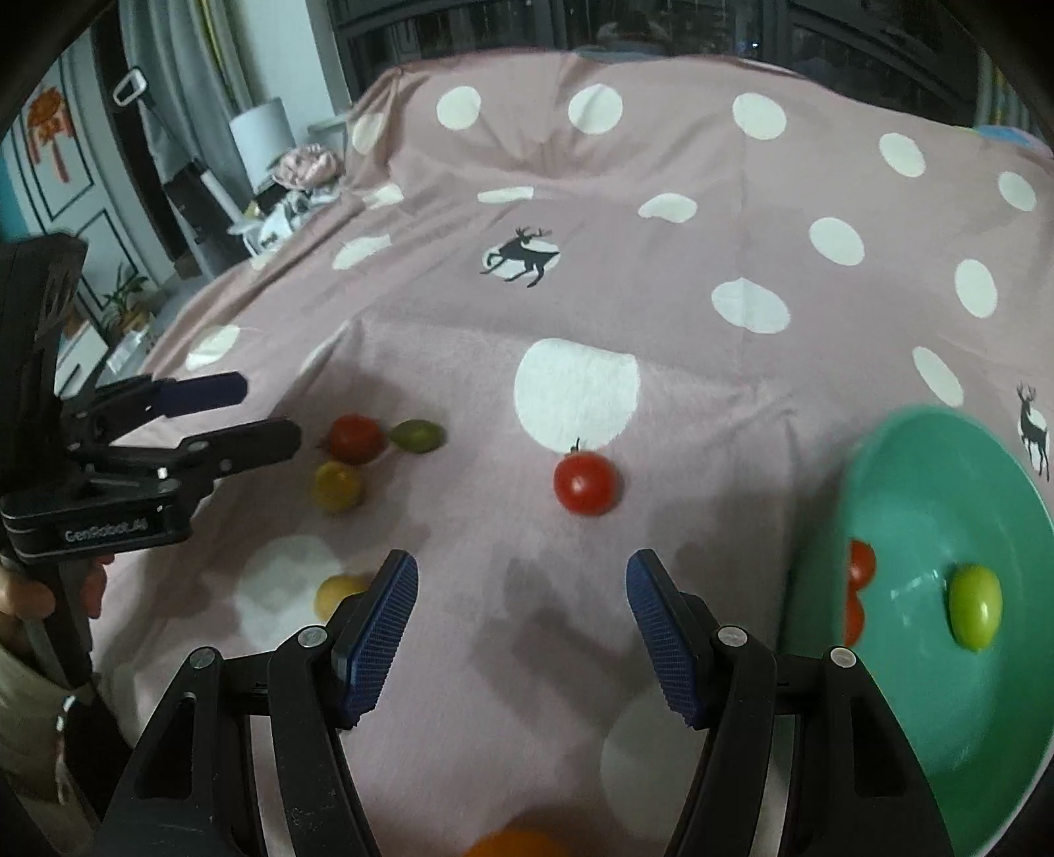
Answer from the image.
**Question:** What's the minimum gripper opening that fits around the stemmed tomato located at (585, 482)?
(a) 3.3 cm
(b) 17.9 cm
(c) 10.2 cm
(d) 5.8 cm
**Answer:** (a) 3.3 cm

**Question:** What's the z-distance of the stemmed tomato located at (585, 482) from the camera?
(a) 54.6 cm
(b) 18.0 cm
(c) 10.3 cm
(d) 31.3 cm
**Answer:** (b) 18.0 cm

